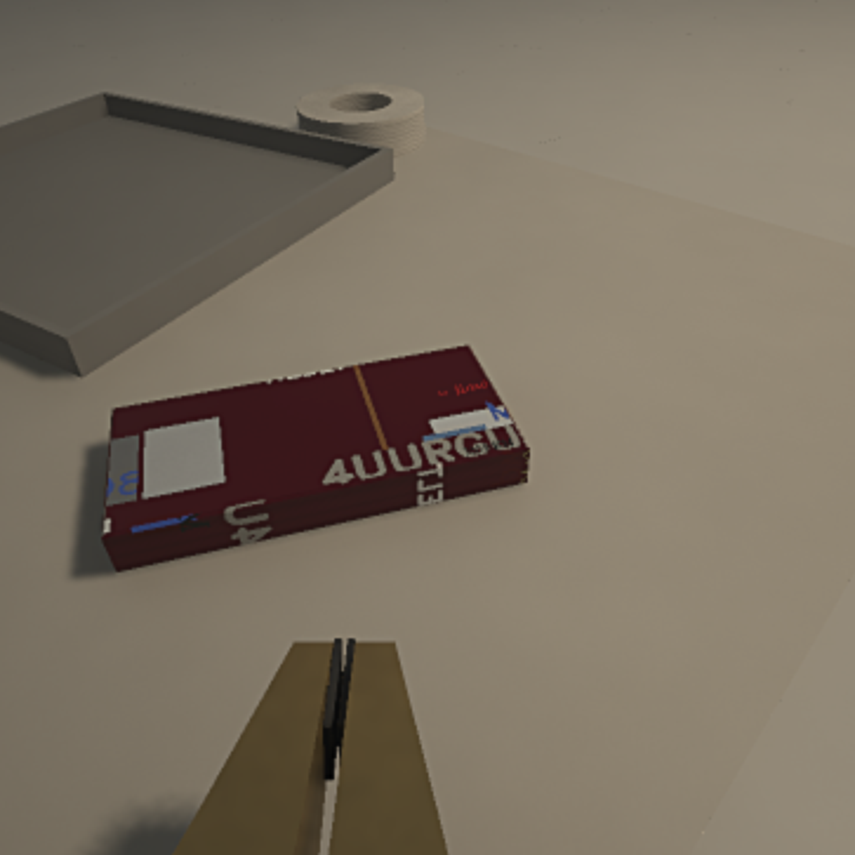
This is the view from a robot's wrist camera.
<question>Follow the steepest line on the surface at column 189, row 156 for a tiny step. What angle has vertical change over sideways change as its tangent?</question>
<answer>approx. 0°</answer>
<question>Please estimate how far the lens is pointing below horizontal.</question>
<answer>approx. 41°</answer>
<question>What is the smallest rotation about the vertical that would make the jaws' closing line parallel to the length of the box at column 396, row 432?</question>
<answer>approx. 15°</answer>
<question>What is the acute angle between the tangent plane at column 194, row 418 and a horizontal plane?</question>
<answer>approx. 0°</answer>
